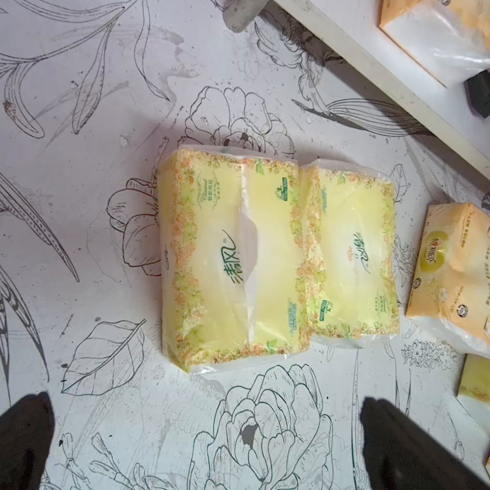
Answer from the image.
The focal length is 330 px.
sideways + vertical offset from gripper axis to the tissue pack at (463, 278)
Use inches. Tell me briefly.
You'd move 9.6 inches right and 3.7 inches down.
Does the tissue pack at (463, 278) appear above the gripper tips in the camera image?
Yes.
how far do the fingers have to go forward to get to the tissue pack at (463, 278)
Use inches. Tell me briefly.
7.8 inches ahead.
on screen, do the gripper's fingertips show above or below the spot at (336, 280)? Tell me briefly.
In the shot, the gripper's fingertips are below the spot at (336, 280).
